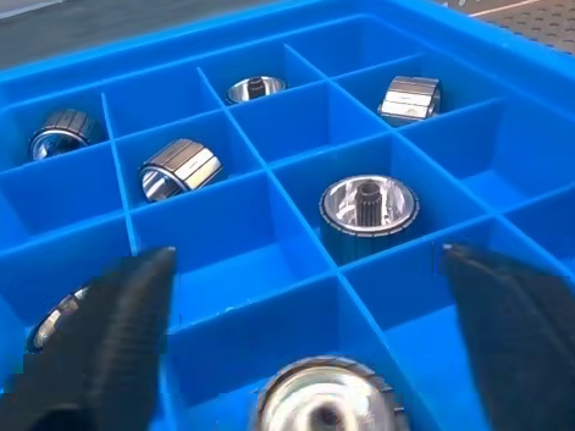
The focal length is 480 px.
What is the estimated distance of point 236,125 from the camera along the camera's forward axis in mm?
201

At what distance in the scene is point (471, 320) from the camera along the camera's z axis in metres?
0.096

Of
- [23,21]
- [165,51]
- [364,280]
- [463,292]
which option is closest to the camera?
[463,292]

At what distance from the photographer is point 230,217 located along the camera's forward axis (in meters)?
0.174

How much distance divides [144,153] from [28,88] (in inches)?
3.22

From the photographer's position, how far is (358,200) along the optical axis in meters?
0.168

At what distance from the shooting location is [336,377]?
0.388 feet

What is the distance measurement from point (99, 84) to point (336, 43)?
0.131 meters

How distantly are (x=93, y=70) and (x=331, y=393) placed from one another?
8.05 inches

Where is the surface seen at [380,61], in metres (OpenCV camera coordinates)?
(0.051, -0.085, 0.264)

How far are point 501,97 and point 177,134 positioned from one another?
13.6 cm

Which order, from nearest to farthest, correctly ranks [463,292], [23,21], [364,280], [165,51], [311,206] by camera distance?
[463,292]
[364,280]
[311,206]
[165,51]
[23,21]

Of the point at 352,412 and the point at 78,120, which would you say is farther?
the point at 78,120

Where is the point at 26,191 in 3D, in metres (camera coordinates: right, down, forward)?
(-0.111, -0.010, 0.194)

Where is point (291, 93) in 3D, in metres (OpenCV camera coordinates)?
(0.002, -0.056, 0.218)

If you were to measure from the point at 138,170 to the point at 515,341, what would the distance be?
156 mm

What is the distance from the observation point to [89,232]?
0.521ft

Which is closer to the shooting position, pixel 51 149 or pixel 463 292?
pixel 463 292

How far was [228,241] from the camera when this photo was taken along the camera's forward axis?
0.178m

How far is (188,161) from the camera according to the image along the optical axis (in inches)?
7.26

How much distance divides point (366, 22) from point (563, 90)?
125 mm

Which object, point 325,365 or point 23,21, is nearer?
point 325,365

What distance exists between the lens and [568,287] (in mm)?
79
